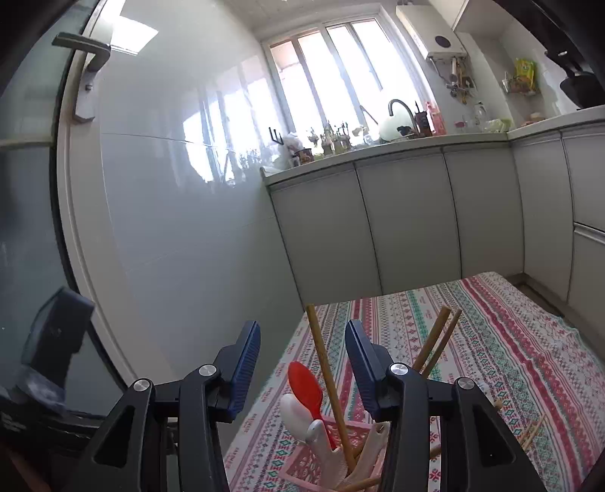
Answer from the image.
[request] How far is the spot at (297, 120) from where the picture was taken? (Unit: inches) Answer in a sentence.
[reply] The camera is separated from the spot at (297, 120) by 60.5 in.
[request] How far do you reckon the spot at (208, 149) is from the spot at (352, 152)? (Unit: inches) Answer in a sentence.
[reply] Taking depth into account, the spot at (208, 149) and the spot at (352, 152) are 22.7 in apart.
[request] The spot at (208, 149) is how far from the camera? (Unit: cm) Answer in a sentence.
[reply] From where the picture was taken, the spot at (208, 149) is about 64.3 cm away.
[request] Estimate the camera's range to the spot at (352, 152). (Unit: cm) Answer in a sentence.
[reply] The distance between the lens and the spot at (352, 152) is 88.4 cm.
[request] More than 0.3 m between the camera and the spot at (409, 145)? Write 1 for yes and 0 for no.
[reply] 1
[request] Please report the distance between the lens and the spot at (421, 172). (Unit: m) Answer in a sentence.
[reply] Relative to the camera, the spot at (421, 172) sits at a depth of 0.845 m.
